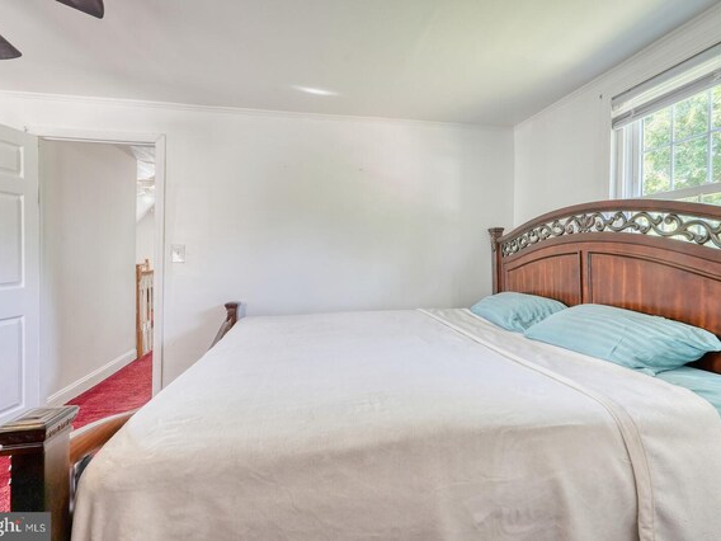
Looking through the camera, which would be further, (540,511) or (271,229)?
(271,229)

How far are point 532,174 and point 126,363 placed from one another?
4425 millimetres

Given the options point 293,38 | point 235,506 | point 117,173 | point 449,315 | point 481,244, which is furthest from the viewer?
point 117,173

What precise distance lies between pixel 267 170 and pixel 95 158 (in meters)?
1.82

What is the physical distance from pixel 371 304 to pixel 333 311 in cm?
32

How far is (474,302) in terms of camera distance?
9.47 ft

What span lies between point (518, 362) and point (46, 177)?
337 centimetres

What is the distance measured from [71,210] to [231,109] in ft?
5.34

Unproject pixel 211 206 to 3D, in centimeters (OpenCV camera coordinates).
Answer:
(-113, -49, 255)

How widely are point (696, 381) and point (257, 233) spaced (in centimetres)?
255

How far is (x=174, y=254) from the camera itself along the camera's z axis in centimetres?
252

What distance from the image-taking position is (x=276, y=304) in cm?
264

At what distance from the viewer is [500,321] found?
198 centimetres

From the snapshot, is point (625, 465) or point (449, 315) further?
point (449, 315)

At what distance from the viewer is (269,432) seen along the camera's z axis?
0.80m

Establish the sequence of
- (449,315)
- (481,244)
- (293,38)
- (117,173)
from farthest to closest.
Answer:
(117,173) → (481,244) → (449,315) → (293,38)

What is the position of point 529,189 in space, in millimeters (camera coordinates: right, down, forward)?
(1412, -670, 2704)

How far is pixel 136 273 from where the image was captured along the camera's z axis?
4033 mm

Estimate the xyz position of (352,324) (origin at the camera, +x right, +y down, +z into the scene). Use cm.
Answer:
(-5, 33, 205)

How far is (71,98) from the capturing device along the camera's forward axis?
2370mm

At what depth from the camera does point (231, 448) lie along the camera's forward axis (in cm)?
75

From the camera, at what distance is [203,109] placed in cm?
252

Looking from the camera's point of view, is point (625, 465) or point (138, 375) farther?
point (138, 375)
